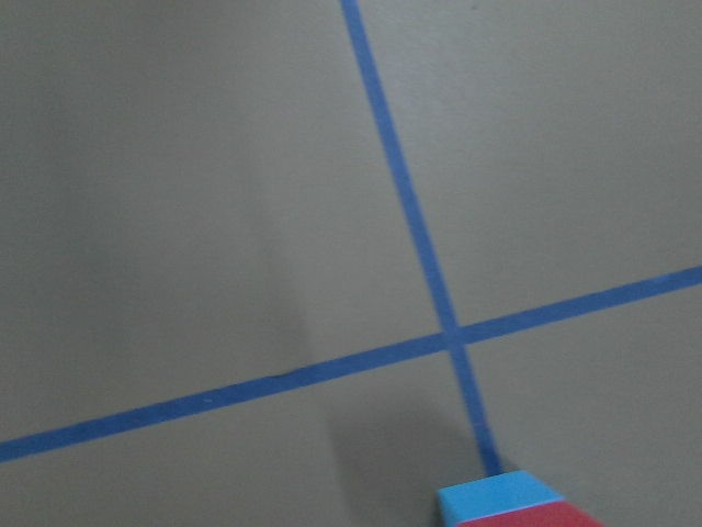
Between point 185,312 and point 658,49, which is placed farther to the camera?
point 658,49

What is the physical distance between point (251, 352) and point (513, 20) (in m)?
0.250

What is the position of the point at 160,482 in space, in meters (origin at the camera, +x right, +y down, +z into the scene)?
(-0.099, 0.113, 0.265)

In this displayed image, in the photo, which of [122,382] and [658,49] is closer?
[122,382]

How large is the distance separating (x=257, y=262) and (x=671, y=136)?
25.5 centimetres

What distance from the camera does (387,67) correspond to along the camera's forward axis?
300 millimetres

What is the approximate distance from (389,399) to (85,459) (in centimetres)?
16.3

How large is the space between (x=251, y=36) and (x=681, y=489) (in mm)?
351

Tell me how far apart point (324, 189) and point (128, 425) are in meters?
0.164

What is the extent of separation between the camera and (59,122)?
11.30 inches

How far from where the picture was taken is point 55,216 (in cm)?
28.0

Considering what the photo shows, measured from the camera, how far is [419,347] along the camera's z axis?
0.280 metres

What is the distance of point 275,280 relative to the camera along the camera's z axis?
0.923ft

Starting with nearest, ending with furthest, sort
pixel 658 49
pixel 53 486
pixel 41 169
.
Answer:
pixel 53 486 < pixel 41 169 < pixel 658 49

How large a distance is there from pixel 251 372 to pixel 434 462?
0.109m

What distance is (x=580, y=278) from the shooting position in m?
0.289

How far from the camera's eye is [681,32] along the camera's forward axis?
31.1 cm

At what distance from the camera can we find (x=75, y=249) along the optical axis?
0.278m

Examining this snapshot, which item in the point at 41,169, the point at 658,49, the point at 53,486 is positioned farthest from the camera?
the point at 658,49

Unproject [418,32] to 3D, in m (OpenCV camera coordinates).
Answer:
(0.040, -0.139, 0.304)

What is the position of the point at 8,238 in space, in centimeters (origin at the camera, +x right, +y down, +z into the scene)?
(-18.7, -1.5, 27.8)

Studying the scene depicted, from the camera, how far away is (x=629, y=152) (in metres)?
0.300
